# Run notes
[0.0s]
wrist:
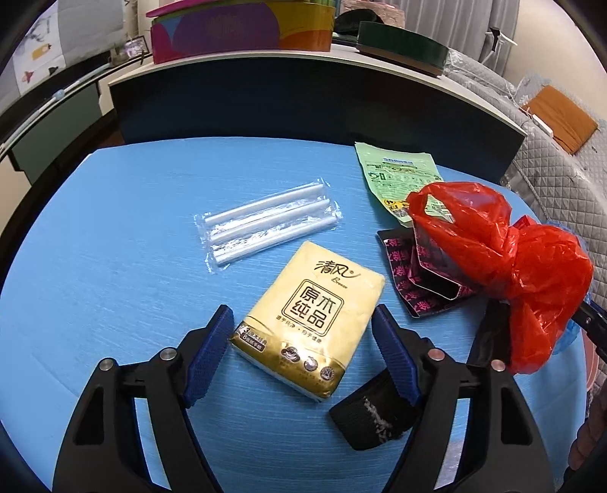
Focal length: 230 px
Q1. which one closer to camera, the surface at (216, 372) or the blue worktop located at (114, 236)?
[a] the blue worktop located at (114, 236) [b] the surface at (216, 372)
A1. b

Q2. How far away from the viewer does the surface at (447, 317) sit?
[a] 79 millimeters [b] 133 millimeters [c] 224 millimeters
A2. b

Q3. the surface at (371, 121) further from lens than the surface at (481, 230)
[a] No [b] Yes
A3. b

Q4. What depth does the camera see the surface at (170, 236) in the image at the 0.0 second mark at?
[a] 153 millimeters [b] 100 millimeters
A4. a

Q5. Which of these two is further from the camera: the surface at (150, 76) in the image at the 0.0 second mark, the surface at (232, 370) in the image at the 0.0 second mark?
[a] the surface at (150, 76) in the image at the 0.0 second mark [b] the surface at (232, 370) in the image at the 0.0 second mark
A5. a

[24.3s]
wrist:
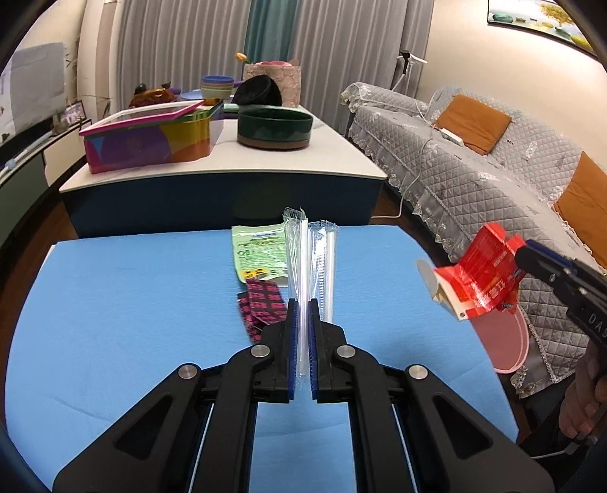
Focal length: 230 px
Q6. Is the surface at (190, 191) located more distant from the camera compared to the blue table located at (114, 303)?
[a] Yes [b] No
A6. a

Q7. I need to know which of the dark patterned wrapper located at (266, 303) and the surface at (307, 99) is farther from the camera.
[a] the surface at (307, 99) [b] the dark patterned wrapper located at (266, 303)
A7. a

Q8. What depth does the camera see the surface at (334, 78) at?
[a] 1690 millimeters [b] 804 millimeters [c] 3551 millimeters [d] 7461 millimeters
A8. a

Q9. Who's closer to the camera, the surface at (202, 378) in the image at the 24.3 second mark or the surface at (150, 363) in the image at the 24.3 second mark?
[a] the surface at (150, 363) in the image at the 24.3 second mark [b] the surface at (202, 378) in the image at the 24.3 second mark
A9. b

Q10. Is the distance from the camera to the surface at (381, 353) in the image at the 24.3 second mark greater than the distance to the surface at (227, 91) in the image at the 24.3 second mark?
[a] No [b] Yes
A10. a

